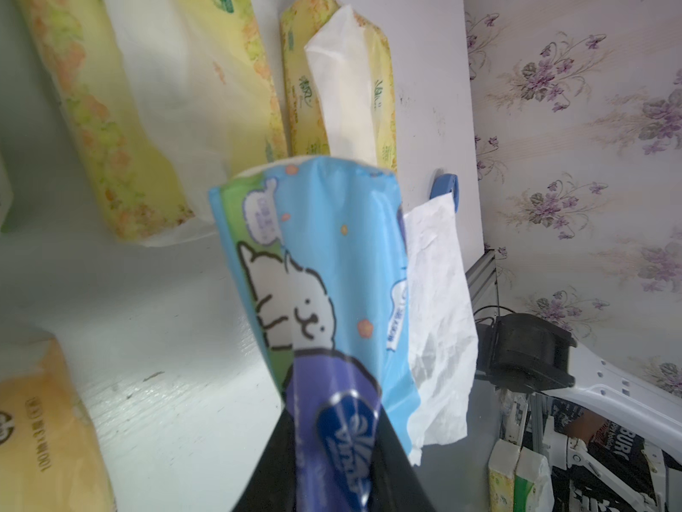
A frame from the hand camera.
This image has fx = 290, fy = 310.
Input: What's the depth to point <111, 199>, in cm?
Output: It's about 11.5 centimetres away.
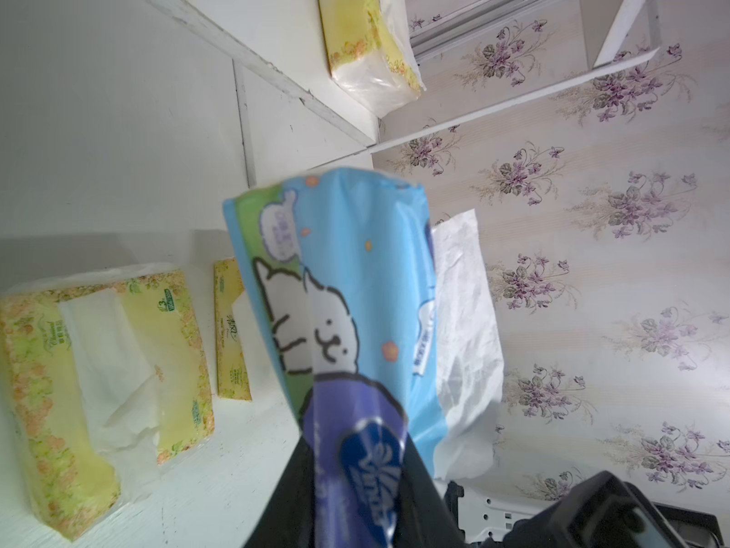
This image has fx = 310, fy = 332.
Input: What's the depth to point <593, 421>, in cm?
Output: It's about 65.4 centimetres away.
